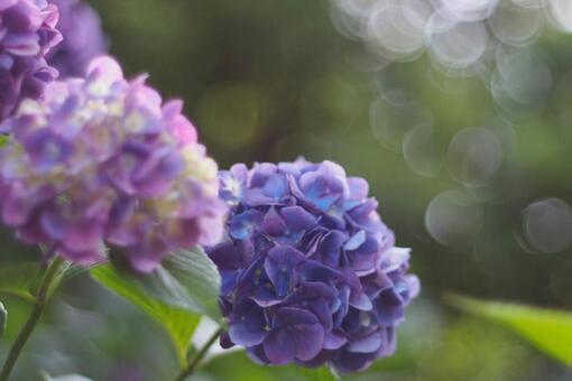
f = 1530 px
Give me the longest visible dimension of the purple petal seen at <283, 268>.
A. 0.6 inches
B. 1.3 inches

B

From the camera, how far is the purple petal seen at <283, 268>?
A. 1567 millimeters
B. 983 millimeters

B

